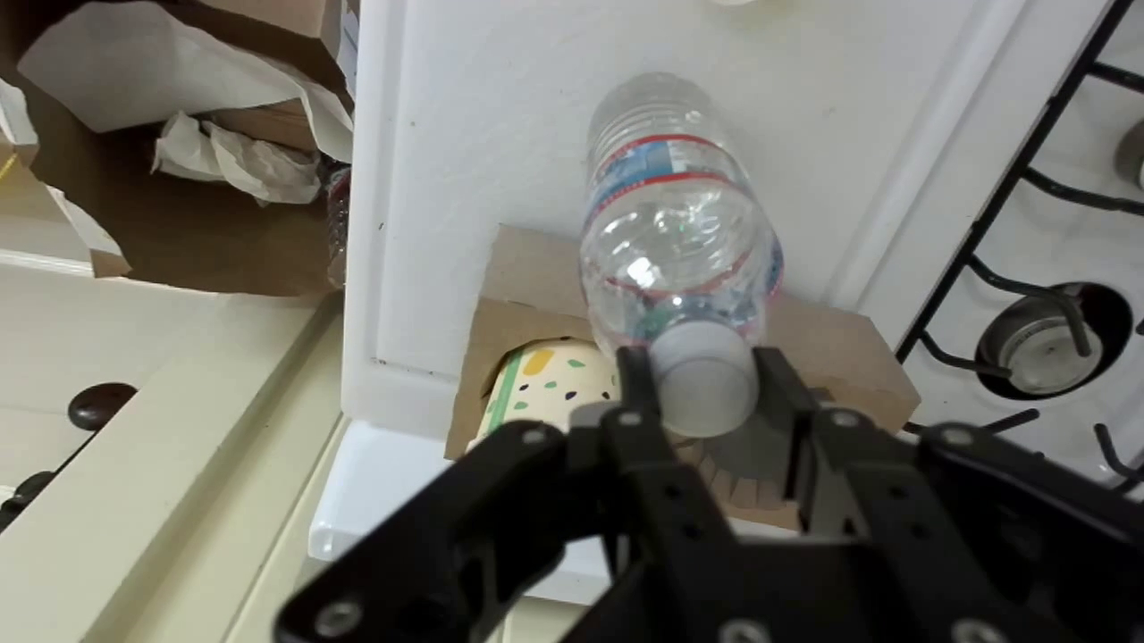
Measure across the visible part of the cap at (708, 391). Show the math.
Real size ≈ 2.9 cm
Edge pixels: (693, 321), (718, 434)
Size in pixels = √((718 − 693)² + (434 − 321)²) = 116 px
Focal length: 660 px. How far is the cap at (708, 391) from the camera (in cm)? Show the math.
Depth = focal length × real size ÷ size in pixels = 660 × 2.9 ÷ 116 = 16.5 cm
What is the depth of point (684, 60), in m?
0.302
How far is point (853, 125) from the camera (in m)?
0.320
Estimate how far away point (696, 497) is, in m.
0.096
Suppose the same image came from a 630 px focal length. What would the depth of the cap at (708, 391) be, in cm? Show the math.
Depth = focal length × real size ÷ size in pixels = 630 × 2.9 ÷ 116 = 15.8 cm
